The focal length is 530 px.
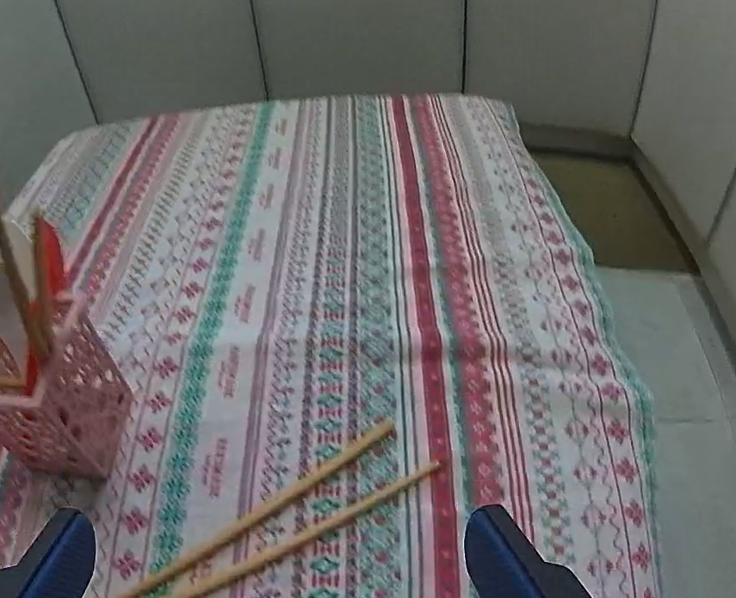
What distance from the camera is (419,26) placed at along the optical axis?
0.95 metres

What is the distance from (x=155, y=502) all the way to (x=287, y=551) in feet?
0.29

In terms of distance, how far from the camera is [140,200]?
0.51 m

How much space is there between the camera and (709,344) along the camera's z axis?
2.596 ft

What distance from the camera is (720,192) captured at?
77.0 cm

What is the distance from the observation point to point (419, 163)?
53.9 centimetres

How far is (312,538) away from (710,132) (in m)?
0.94

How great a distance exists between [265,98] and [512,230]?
30.55 inches

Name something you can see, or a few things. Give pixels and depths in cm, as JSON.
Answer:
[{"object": "desk", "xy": [450, 298], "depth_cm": 40.9}]

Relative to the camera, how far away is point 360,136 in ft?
1.91

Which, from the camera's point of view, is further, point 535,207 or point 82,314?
point 535,207

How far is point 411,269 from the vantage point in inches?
16.85

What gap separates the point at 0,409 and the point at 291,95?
96.3cm

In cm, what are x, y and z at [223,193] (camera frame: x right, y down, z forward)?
(-14.2, -10.9, 51.4)

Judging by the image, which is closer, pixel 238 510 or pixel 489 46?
pixel 238 510

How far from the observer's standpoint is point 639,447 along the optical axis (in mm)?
318

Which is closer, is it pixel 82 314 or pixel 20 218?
pixel 82 314

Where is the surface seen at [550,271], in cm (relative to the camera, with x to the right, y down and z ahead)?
(15.4, -2.6, 43.0)
